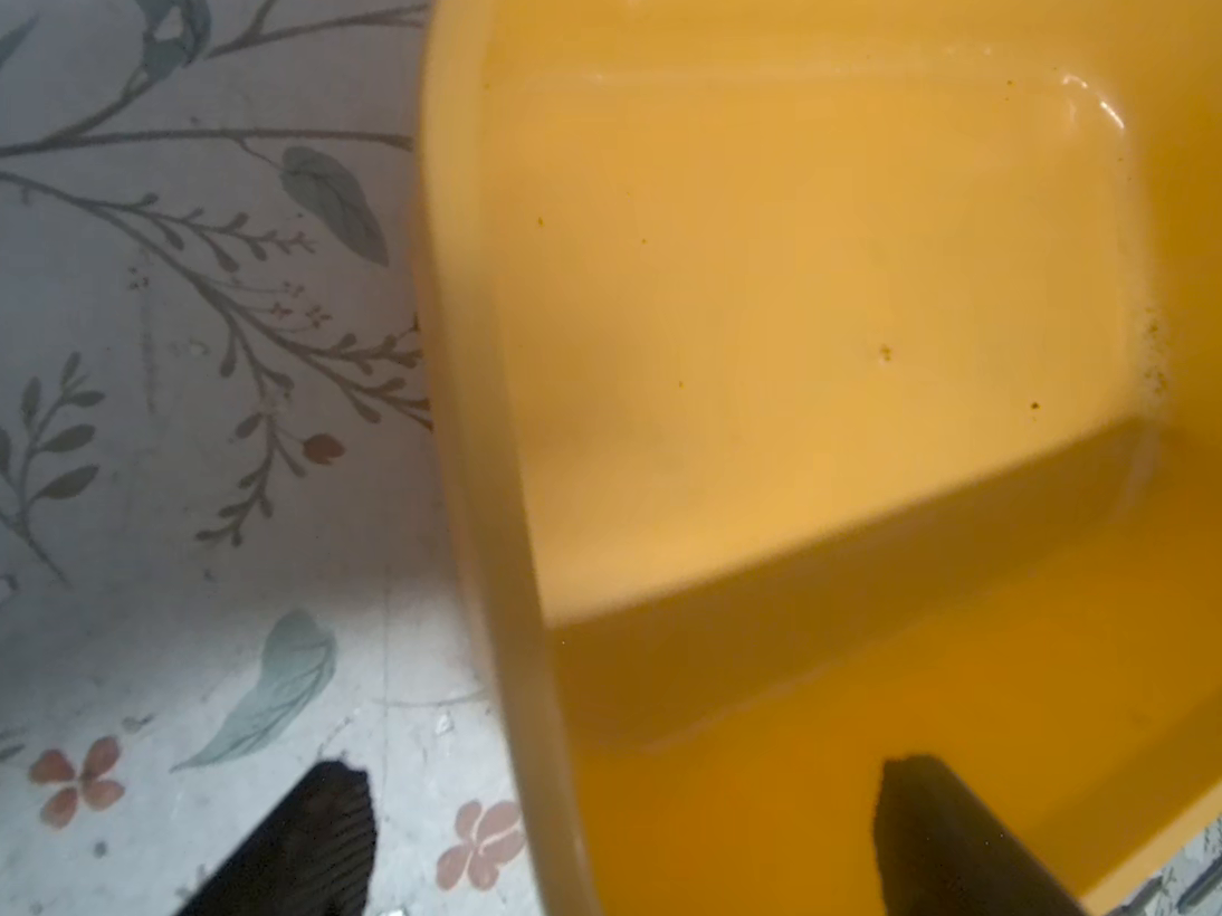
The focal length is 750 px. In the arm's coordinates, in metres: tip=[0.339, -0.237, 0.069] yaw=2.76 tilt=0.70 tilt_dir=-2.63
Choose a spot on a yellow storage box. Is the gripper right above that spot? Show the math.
Yellow storage box: at (822, 225)
Spot straight below the gripper: (485, 670)
Gap right in the image ≈ 0.077 m
Gap up in the image ≈ 0.086 m
Image right, in the arm's axes = (cos(yaw), sin(yaw)) = (cos(2.76), sin(2.76)) = (-0.928, 0.372)
Image up, in the arm's axes = (-sin(yaw), cos(yaw)) = (-0.372, -0.928)
Move = gap right · image right + gap up · image up = 0.077 · (-0.928, 0.372) + 0.086 · (-0.372, -0.928) = (-0.103, -0.051) m
New position = tip + move = (0.339, -0.237) + (-0.103, -0.051) = (0.236, -0.288) m
Length of the move = √((-0.103)² + (-0.051)²) = 0.115 m
Lined up (within 0.02 m)? 0.115 ≥ 0.02, so no
